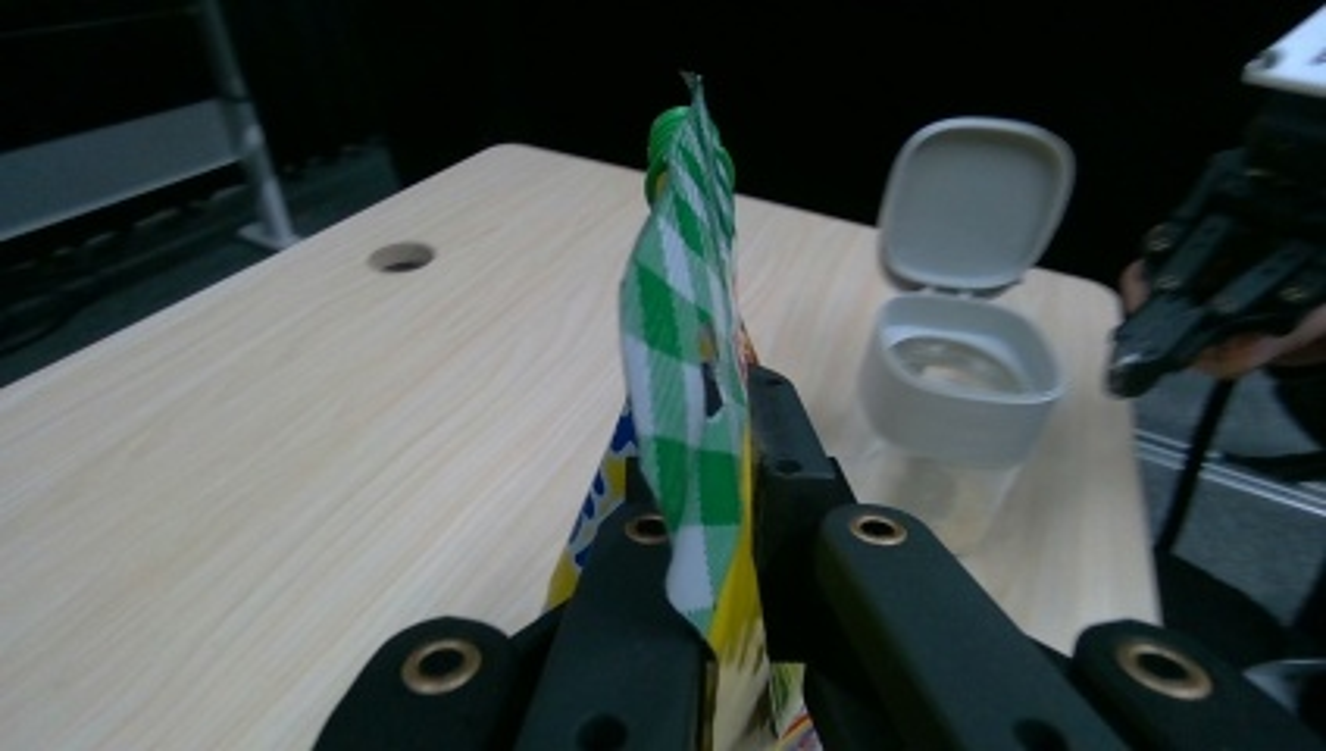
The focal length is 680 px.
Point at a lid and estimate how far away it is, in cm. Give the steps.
Location: (977, 192)
Edges: (888, 197), (1062, 211)
Size in the image = sqrt((1062 - 888)^2 + (211 - 197)^2) = 175 px
True size: about 7.6 cm
Depth = focal length * true size / size in the image = 680 * 7.6 / 175 = 29.5 cm
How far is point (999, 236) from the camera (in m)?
0.312
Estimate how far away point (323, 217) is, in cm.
201.7
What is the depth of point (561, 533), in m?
0.328
